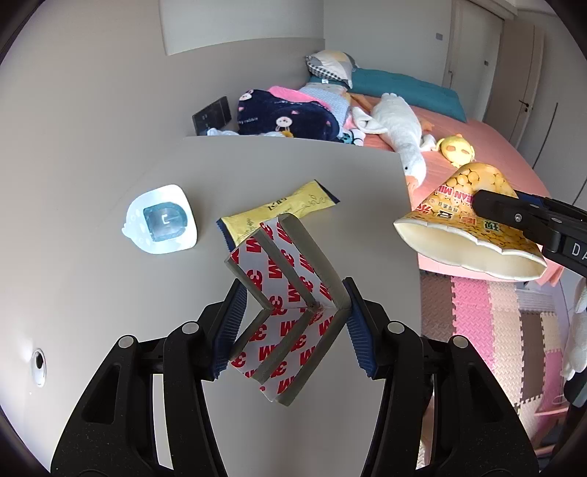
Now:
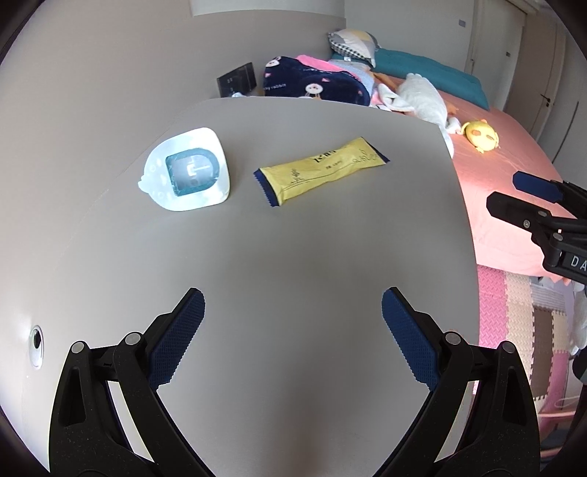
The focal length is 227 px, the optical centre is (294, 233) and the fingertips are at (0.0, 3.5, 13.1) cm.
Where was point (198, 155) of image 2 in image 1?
[169, 208]
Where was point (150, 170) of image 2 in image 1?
[131, 219]
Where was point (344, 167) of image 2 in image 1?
[294, 212]
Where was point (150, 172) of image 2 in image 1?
[131, 221]
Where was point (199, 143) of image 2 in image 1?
[169, 198]
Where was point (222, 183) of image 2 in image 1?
[190, 231]
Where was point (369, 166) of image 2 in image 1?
[319, 209]
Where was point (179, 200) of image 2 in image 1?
[156, 245]
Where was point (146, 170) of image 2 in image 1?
[127, 218]
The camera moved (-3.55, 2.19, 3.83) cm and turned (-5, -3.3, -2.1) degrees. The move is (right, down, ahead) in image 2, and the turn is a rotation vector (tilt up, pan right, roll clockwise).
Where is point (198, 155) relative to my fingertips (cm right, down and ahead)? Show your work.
Match in image 1: (169, 208)
Lens distortion: too large to triangulate
Depth ≈ 19.8 cm
Right of the camera ≈ -9.4 cm
Down from the camera ≈ -7.6 cm
From the fingertips = (right, down, depth) - fingertips = (-9.4, -7.6, 19.8) - (0.0, 3.5, 13.1) = (-9.4, -11.1, 6.7) cm
Would closing now pinch that exact spot? no
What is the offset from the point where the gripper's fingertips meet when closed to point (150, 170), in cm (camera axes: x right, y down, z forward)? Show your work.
Match in image 1: (131, 219)
Lens distortion: too large to triangulate
Depth ≈ 19.7 cm
Right of the camera ≈ -15.2 cm
Down from the camera ≈ -6.7 cm
From the fingertips = (right, down, depth) - fingertips = (-15.2, -6.7, 19.7) - (0.0, 3.5, 13.1) = (-15.2, -10.2, 6.6) cm
Would closing now pinch that exact spot? no
